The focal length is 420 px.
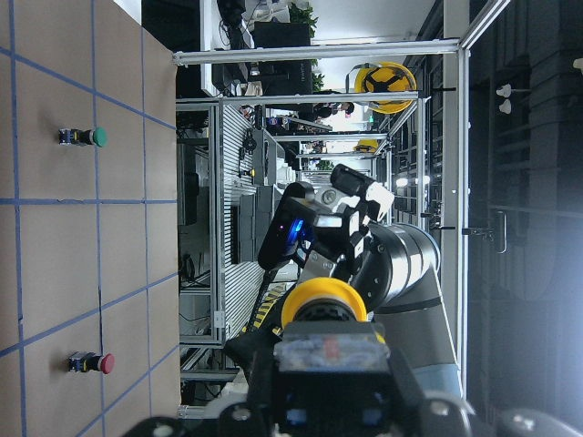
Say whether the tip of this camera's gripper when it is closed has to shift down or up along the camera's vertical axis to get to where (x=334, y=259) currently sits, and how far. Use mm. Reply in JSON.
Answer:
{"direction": "up", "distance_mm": 26}

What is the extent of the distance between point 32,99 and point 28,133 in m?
0.06

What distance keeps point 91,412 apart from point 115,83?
0.75 meters

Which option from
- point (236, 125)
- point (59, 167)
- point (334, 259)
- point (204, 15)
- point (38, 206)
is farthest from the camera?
point (236, 125)

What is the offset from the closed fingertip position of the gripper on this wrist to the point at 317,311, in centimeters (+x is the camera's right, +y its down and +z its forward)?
(-0.3, -2.0, 1.4)

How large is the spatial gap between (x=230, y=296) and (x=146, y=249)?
1027 millimetres

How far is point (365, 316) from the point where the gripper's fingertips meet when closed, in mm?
42

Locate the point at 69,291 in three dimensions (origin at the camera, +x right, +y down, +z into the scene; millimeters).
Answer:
(-444, 142, 836)

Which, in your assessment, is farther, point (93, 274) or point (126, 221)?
point (126, 221)

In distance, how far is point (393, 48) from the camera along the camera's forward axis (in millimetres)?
1286

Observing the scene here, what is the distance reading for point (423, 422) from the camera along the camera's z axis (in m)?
0.11

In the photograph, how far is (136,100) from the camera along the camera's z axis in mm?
1115

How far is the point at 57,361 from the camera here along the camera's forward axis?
79.8cm

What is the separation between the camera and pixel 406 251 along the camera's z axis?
0.38 m

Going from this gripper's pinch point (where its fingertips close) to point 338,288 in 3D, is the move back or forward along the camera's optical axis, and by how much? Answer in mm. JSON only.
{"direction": "forward", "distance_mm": 37}

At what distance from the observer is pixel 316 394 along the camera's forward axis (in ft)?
0.40

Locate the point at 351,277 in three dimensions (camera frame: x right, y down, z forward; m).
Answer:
(0.047, 0.047, 0.346)

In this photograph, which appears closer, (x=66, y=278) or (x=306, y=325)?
(x=306, y=325)

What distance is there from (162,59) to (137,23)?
17.6 cm

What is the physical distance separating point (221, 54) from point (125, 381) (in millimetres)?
978

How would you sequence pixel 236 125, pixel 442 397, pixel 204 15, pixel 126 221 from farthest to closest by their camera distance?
pixel 236 125, pixel 204 15, pixel 126 221, pixel 442 397

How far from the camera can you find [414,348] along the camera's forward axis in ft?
1.37

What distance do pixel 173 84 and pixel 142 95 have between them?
0.24 meters

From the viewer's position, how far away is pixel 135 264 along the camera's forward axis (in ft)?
3.67

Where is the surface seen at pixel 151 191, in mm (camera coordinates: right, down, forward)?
(-409, -82, 1214)

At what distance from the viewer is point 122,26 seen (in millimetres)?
1042

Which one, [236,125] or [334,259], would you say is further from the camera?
[236,125]
